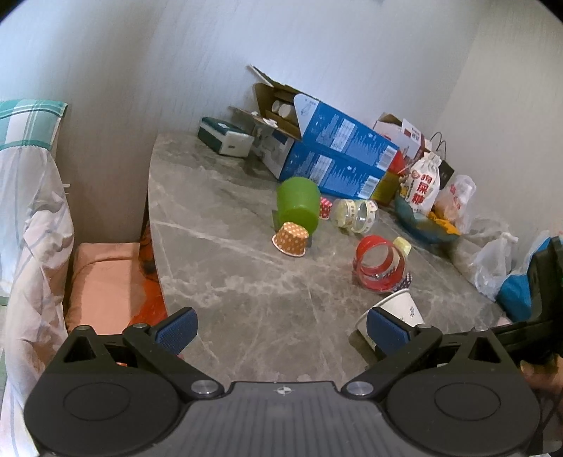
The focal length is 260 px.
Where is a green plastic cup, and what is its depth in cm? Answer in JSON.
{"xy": [298, 194], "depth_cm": 37.3}
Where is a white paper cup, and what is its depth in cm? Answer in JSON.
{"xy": [399, 303], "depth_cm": 22.9}
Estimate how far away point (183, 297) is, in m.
0.222
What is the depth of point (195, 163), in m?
0.490
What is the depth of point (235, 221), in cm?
36.4
